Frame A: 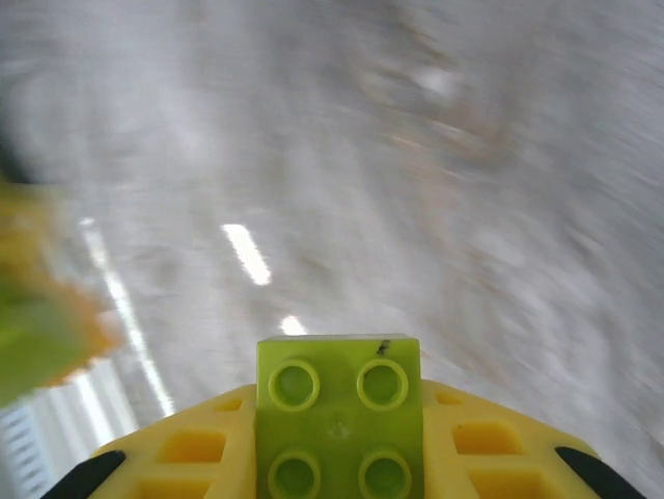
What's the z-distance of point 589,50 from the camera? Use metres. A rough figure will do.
roughly 0.20 m
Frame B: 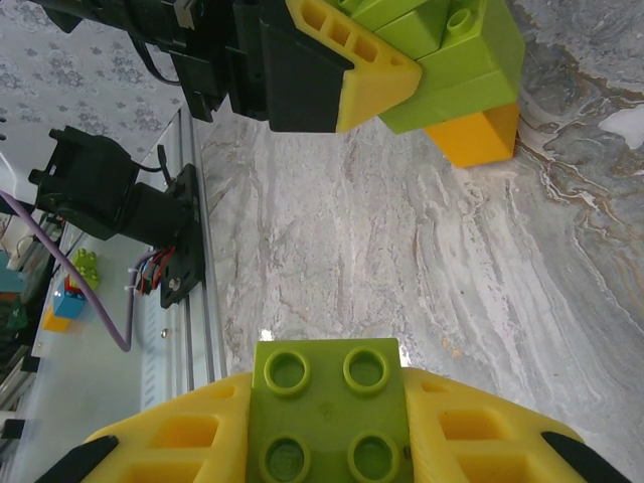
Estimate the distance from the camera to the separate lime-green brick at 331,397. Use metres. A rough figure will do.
roughly 0.08 m
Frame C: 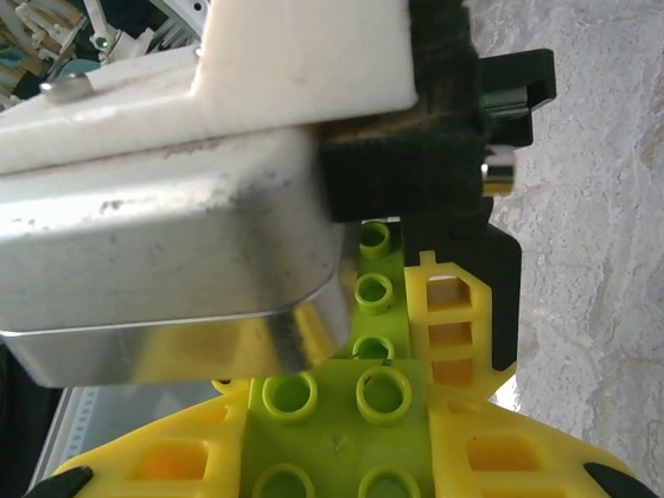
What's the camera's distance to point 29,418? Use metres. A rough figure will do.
roughly 0.82 m
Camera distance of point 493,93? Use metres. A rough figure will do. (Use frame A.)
roughly 0.22 m
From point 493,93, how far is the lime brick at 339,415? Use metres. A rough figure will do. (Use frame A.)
roughly 0.20 m
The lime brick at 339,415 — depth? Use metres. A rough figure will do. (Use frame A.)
roughly 0.08 m
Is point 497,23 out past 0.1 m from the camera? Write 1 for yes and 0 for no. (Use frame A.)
1
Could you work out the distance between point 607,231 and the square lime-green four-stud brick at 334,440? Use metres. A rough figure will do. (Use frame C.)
roughly 0.25 m
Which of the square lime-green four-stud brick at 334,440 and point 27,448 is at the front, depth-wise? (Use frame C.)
the square lime-green four-stud brick at 334,440
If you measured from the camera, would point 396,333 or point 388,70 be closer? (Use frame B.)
point 388,70
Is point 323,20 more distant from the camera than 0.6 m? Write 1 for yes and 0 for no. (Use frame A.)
0
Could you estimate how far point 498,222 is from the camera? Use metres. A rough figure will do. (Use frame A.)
roughly 0.21 m
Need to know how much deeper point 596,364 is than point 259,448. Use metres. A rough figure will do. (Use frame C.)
roughly 0.16 m
